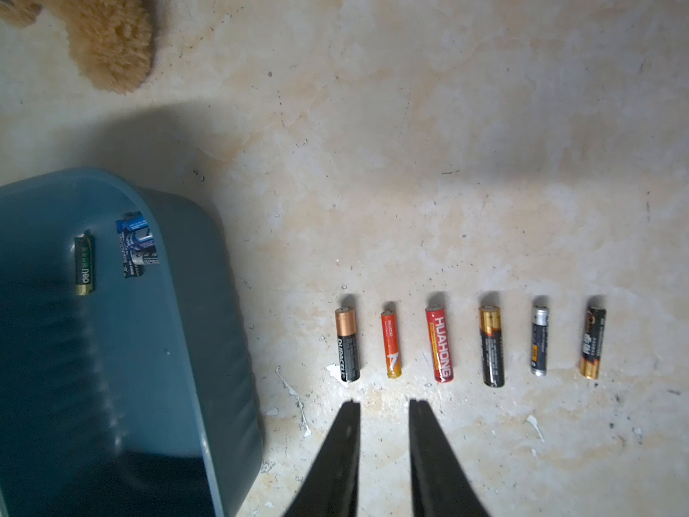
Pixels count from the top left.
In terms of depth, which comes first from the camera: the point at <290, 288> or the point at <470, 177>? the point at <470, 177>
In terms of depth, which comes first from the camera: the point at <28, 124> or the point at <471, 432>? the point at <471, 432>
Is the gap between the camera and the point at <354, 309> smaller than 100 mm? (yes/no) no
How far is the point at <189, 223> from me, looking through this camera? 196 mm
